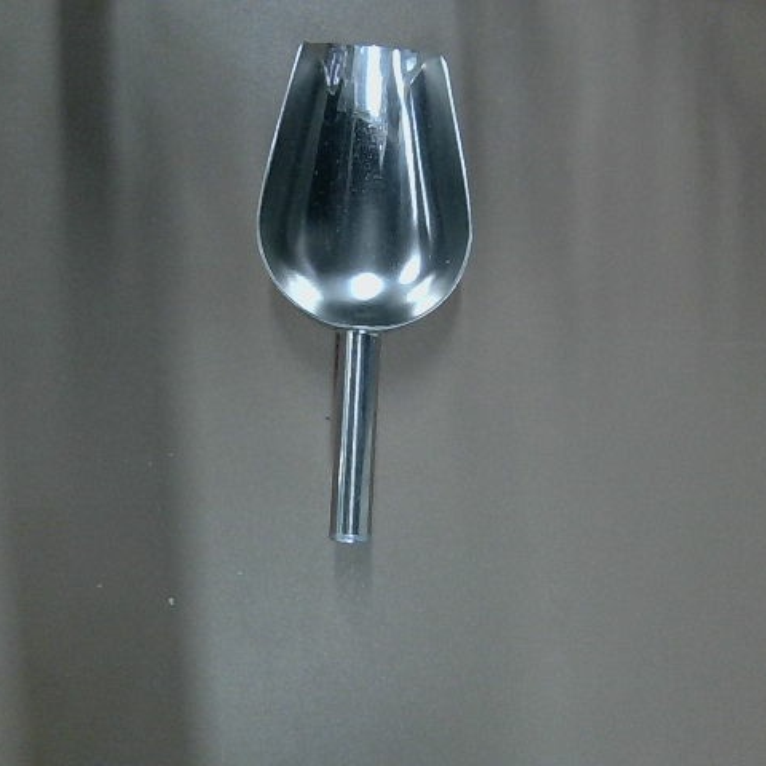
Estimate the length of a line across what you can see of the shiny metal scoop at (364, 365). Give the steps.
True size ~ 22.7 cm
Edges: (364, 45), (364, 541)
Size in pixels = 541 - 45 = 496 px
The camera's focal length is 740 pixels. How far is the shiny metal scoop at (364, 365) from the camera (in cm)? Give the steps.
Distance from the camera = focal length * true size / size in pixels = 740 * 22.7 / 496 = 33.9 cm
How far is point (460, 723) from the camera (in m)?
0.39
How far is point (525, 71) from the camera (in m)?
0.37
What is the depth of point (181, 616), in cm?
37.5
